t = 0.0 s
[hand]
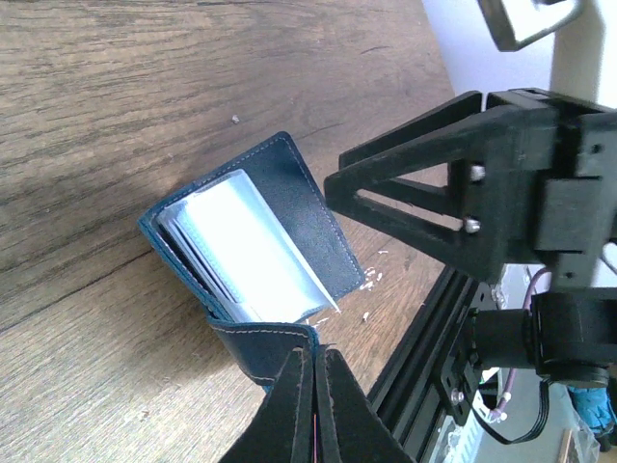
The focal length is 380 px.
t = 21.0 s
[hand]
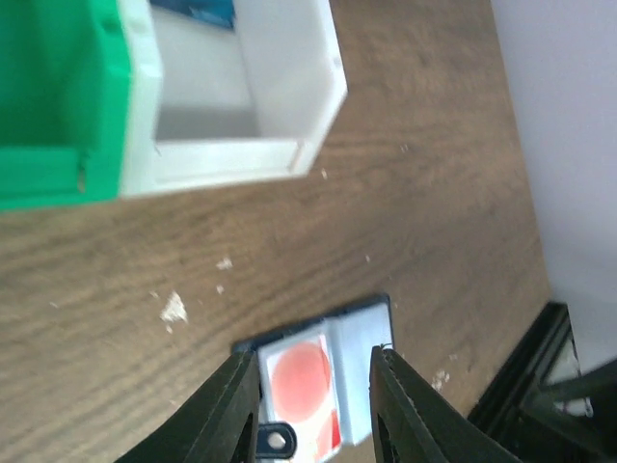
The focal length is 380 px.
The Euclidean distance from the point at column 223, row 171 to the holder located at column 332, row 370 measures 169 mm.
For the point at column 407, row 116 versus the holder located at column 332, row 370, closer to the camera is the holder located at column 332, row 370.
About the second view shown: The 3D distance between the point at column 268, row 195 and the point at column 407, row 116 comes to 211 mm.
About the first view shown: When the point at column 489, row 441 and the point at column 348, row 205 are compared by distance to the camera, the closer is the point at column 348, row 205.
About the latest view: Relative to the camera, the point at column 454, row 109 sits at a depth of 472 mm.
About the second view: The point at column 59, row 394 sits 180 mm from the camera.
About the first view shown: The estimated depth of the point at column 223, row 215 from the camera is 180 mm.
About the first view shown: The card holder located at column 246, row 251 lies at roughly 183 mm from the camera.
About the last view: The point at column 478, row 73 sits 530 mm from the camera.
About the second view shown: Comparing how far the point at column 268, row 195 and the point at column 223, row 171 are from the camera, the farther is the point at column 268, row 195.
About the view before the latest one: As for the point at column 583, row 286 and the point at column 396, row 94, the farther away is the point at column 396, row 94.
